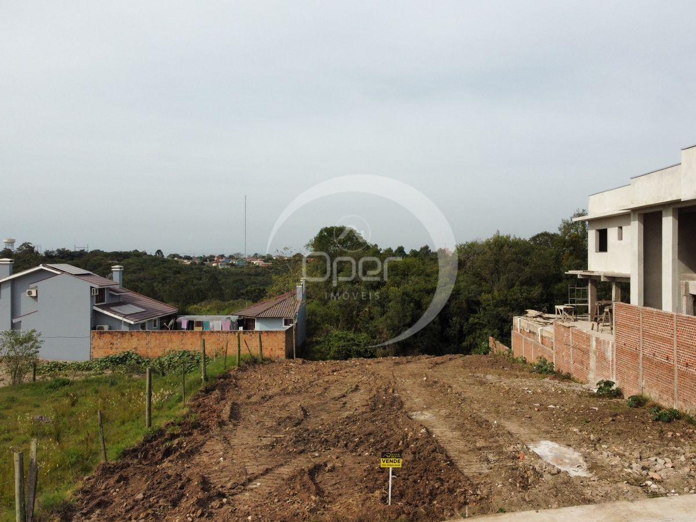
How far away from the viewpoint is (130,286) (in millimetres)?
49079

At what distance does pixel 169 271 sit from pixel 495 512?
192 ft

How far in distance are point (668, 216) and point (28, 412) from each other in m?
18.4

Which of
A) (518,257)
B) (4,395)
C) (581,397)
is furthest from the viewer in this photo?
(518,257)

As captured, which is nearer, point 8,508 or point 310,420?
point 8,508

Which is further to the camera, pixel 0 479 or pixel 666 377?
pixel 666 377

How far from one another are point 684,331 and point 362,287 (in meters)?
25.5

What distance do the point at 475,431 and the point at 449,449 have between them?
1254 millimetres

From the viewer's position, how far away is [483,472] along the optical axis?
25.5 ft

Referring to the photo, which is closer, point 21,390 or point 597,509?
point 597,509

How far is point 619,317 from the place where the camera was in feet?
41.5

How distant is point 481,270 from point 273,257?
14.9 meters

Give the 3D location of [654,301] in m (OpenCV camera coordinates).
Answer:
(10.00, 1.32, 17.02)

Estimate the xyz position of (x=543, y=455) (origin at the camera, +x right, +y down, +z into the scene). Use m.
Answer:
(3.14, 3.11, 8.40)

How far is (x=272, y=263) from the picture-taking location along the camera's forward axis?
3935 cm

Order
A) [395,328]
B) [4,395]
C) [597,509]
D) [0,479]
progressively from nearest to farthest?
[597,509]
[0,479]
[4,395]
[395,328]

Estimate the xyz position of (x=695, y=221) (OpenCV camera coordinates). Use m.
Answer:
(10.57, -1.19, 15.86)

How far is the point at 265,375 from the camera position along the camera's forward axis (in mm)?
17154

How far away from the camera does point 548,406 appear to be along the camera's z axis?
11.7 m

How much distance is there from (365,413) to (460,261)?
1253 inches

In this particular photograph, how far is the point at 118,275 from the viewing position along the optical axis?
34.4 metres

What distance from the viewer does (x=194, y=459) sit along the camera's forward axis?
29.3ft

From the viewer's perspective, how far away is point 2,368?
2411 cm
